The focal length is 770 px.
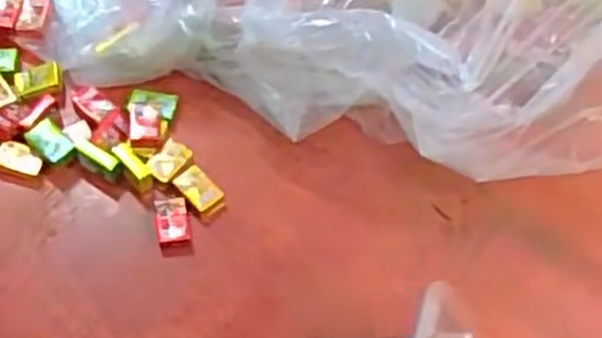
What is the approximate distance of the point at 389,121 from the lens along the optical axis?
44.4 cm

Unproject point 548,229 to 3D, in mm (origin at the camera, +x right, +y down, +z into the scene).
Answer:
(123, 31, 404)

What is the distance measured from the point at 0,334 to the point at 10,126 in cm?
11.5

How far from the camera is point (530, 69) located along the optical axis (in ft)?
1.282

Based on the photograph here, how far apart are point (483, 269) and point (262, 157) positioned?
12.8cm

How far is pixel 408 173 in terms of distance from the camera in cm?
43.3

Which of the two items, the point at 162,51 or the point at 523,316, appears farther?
the point at 162,51

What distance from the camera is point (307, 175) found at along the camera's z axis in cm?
42.5

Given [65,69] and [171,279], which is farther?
[65,69]

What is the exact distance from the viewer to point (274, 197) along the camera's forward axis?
1.361 ft

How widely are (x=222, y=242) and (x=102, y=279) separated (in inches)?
2.53

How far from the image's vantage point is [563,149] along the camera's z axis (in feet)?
1.322

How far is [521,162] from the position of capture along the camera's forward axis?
40.7cm

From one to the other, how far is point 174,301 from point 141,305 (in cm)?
1.7

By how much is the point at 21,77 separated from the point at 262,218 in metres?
0.164

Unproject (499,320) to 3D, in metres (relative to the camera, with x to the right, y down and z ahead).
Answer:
(0.093, 0.072, 0.378)

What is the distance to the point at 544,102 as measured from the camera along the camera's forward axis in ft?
1.290

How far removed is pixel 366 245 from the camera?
0.405m

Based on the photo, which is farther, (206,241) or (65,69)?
(65,69)

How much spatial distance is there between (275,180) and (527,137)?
0.128m

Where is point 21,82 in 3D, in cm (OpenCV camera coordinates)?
(-16.1, -5.0, 43.3)
